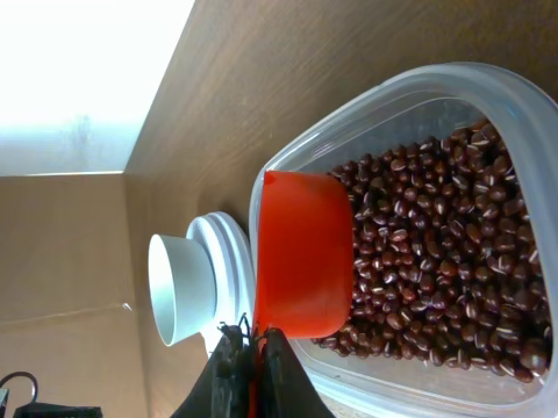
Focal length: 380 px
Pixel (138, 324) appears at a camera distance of 43.3 in.
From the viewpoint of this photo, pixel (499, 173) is 5.3 in away.
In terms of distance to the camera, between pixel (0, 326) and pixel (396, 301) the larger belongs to pixel (0, 326).
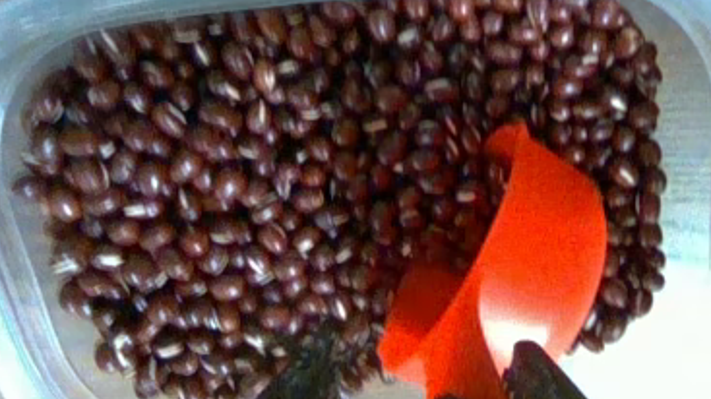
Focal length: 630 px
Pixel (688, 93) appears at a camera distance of 6.7 in.
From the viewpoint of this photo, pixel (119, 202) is 5.5 in away.
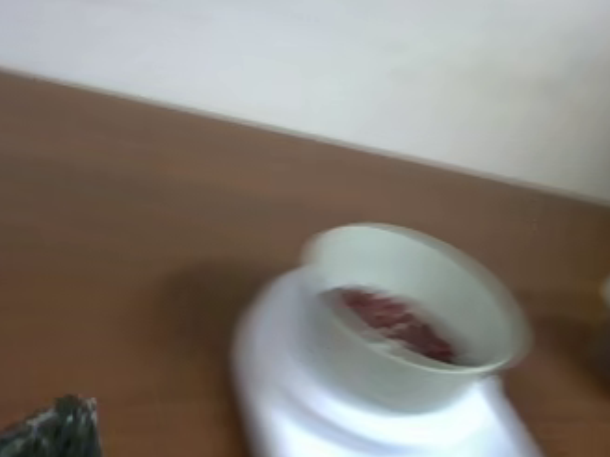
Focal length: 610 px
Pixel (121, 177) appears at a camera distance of 19.1 in.
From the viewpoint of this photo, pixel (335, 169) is 24.8 in away.
